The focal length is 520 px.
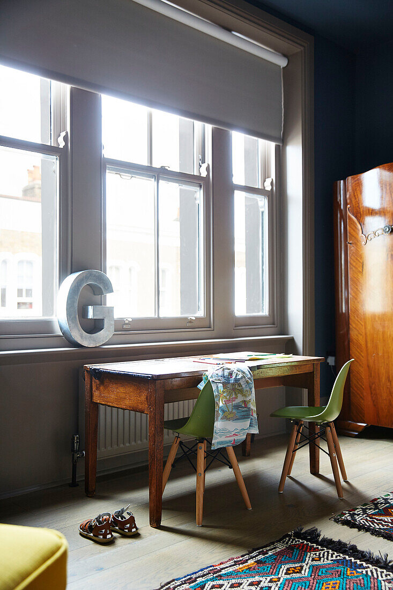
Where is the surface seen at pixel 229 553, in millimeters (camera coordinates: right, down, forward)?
(137, 1067, 2125)

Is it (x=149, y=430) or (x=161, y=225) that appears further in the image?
(x=161, y=225)

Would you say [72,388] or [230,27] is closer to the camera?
[72,388]

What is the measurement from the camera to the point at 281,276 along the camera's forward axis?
4.52 m

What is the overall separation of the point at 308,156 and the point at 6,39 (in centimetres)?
255

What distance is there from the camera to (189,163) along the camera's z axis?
3934 millimetres

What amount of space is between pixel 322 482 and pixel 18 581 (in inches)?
90.7

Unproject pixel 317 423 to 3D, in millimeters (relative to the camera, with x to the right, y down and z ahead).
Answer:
(679, 719, 2887)

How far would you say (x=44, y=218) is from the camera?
3.13m

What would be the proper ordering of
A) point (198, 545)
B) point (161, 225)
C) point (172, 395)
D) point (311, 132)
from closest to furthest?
point (198, 545)
point (172, 395)
point (161, 225)
point (311, 132)

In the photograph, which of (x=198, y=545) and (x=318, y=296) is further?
(x=318, y=296)

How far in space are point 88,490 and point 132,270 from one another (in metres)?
1.44

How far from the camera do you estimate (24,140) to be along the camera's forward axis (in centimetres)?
300

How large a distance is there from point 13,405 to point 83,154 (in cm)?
155

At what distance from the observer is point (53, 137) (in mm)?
3131

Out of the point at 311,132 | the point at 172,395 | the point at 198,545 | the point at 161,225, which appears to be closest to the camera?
the point at 198,545

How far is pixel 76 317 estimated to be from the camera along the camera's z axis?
3018 mm

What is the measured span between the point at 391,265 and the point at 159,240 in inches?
70.4

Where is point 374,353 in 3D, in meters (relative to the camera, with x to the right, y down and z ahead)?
(1.41, 0.46, 4.08)

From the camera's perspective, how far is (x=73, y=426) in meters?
3.07

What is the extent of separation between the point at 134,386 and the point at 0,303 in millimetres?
996

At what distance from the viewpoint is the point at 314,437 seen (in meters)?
3.06

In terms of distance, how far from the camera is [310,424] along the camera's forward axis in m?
3.13
